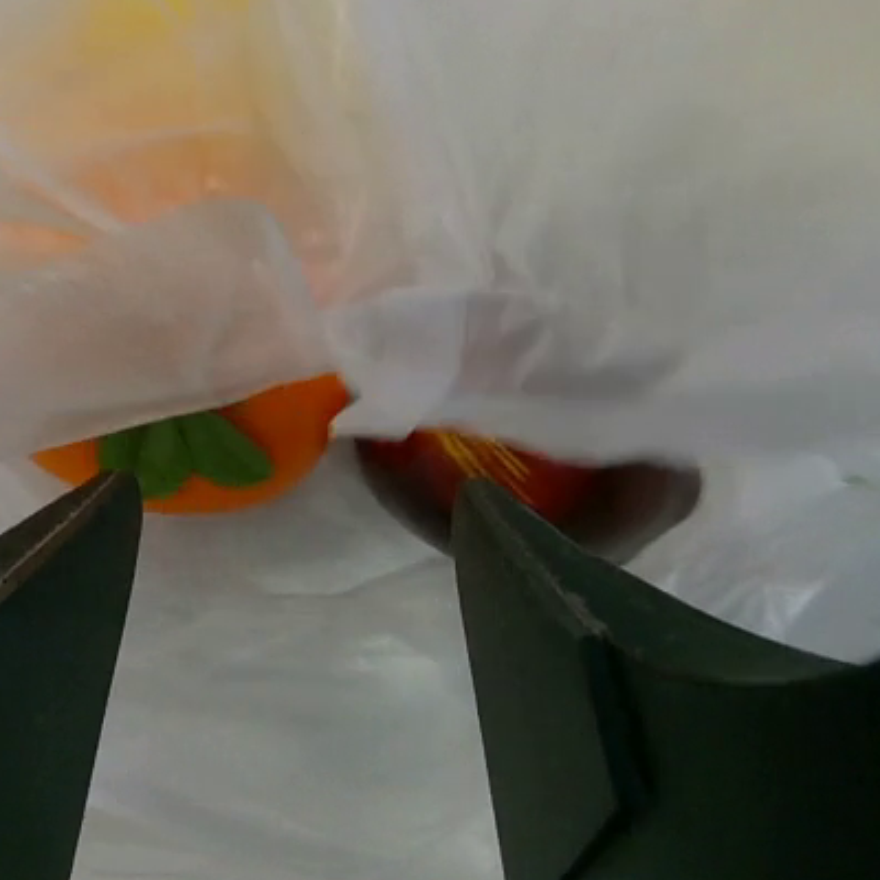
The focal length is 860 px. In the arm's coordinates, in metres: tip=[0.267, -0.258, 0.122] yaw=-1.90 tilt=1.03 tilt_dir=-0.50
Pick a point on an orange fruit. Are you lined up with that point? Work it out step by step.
Orange fruit: pixel (216, 458)
Going straight down, the gripper lands at: (243, 494)
Gap right in the picture ≈ -0.007 m
Gap up in the picture ≈ 0.008 m
Picture right, in the arm's axes = (cos(yaw), sin(yaw)) = (cos(-1.90), sin(-1.90)) = (-0.323, -0.946)
Picture up, in the arm's axes = (-sin(yaw), cos(yaw)) = (0.946, -0.323)
Move = gap right × picture right + gap up × picture up = -0.007 × (-0.323, -0.946) + 0.008 × (0.946, -0.323) = (0.010, 0.004) m
New position = tip + move = (0.267, -0.258) + (0.010, 0.004) = (0.277, -0.254) m
Length of the move = √(0.010² + 0.004²) = 0.011 m
Lined up (within 0.02 m)? 0.011 < 0.02, so yes
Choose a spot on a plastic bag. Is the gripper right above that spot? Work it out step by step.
Plastic bag: pixel (623, 139)
Going straight down, the gripper lands at: (243, 494)
Gap right in the picture ≈ 0.118 m
Gap up in the picture ≈ 0.108 m
Picture right, in the arm's axes = (cos(yaw), sin(yaw)) = (cos(-1.90), sin(-1.90)) = (-0.323, -0.946)
Picture up, in the arm's axes = (-sin(yaw), cos(yaw)) = (0.946, -0.323)
Move = gap right × picture right + gap up × picture up = 0.118 × (-0.323, -0.946) + 0.108 × (0.946, -0.323) = (0.064, -0.147) m
New position = tip + move = (0.267, -0.258) + (0.064, -0.147) = (0.331, -0.405) m
Length of the move = √(0.064² + (-0.147)²) = 0.160 m
Lined up (within 0.02 m)? 0.160 ≥ 0.02, so no
